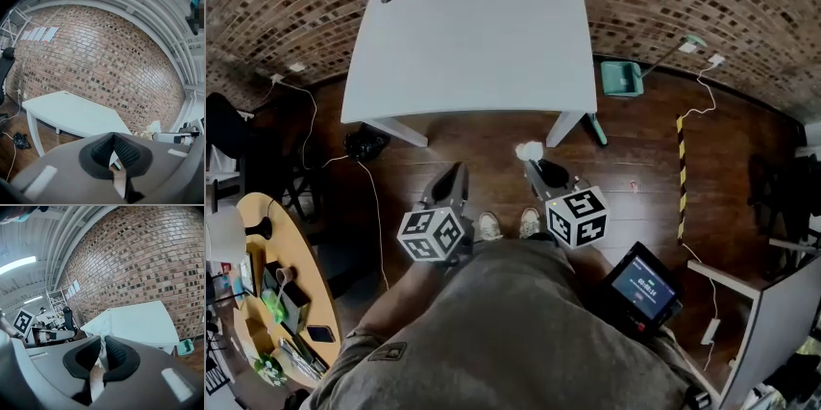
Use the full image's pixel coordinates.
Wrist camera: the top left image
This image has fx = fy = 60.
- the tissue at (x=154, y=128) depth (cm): 12
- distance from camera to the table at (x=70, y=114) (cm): 41
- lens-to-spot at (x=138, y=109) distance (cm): 99
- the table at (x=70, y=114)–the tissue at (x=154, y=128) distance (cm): 46
